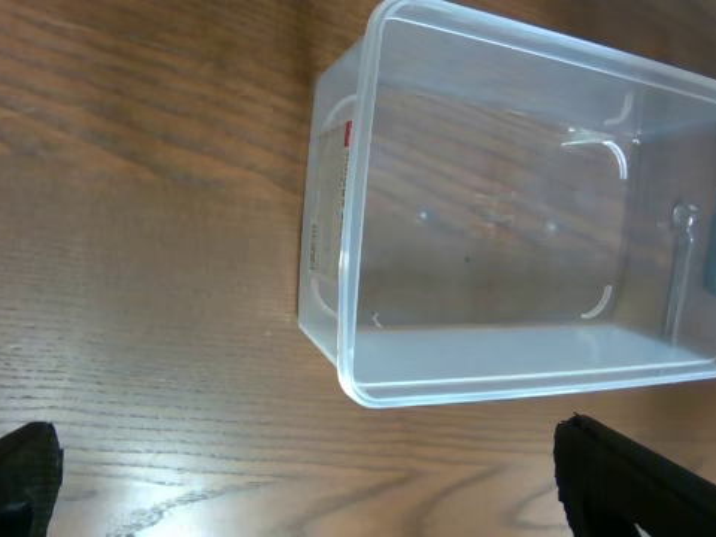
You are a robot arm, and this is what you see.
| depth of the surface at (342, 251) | 21.1cm |
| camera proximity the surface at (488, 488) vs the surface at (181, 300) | The surface at (181, 300) |
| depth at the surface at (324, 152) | 28.5cm |
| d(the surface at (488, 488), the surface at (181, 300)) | 28.8cm |
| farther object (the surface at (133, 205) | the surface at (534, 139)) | The surface at (534, 139) |
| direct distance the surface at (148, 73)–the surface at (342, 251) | 15.1cm |
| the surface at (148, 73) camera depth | 25.4cm |
